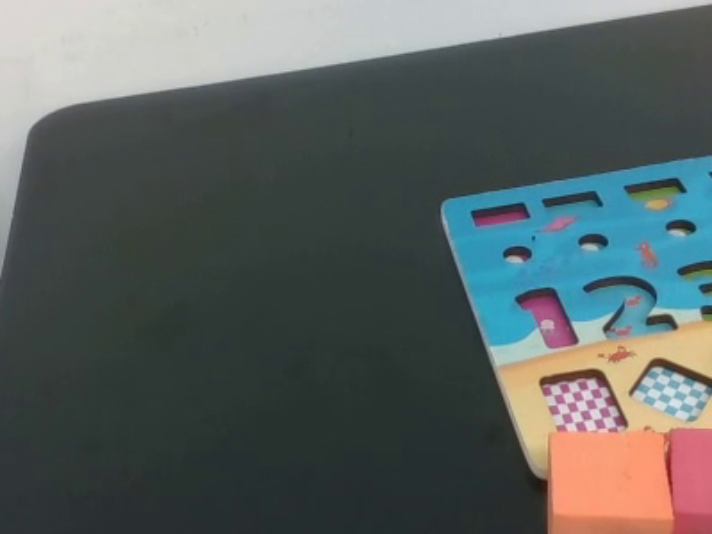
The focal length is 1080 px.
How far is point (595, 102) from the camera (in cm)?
55.6
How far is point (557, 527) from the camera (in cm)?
30.9
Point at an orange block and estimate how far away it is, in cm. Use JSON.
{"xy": [611, 504], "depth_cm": 30.4}
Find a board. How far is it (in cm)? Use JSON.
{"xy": [614, 284], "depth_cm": 42.6}
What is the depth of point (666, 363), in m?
0.386
